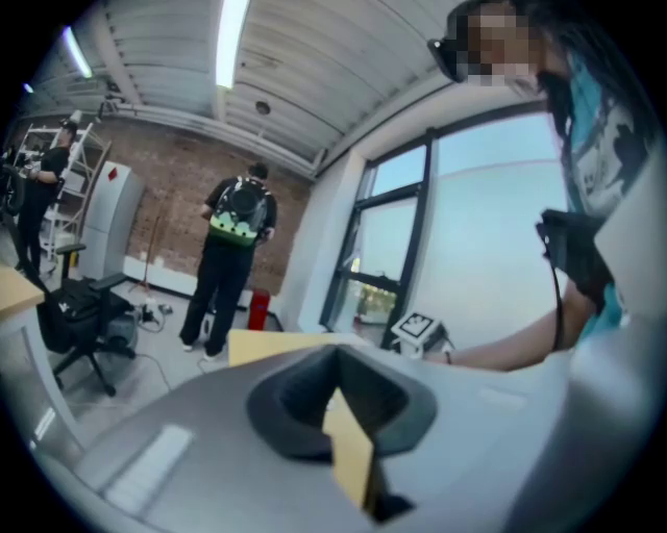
Which has the larger depth value, the point at (420,254) or the point at (324,187)? Answer: The point at (324,187).
In this picture, how far from the camera is the point at (235,344)? Answer: 0.43 m.
the point at (377,158) or the point at (307,149) nearer to camera Answer: The point at (377,158).
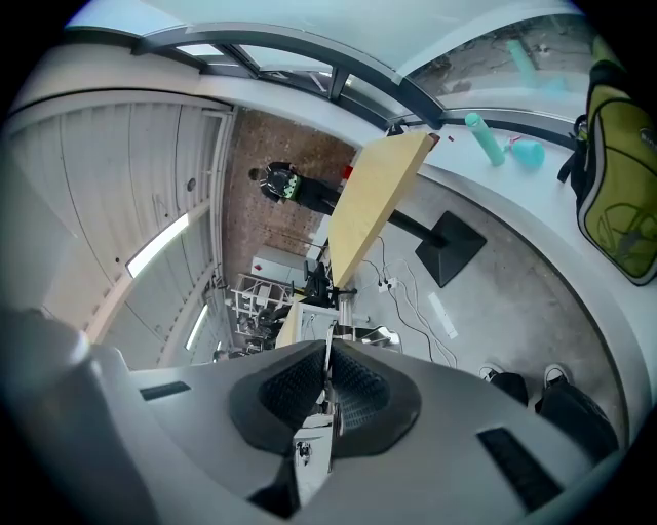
Which has the larger depth value, the point at (335,183) or the point at (409,289)? Answer: The point at (335,183).
In this picture, how far from the camera is the point at (316,312)? Answer: 1.33 m.
the point at (334,138) or the point at (311,289) nearer to camera Answer: The point at (311,289).
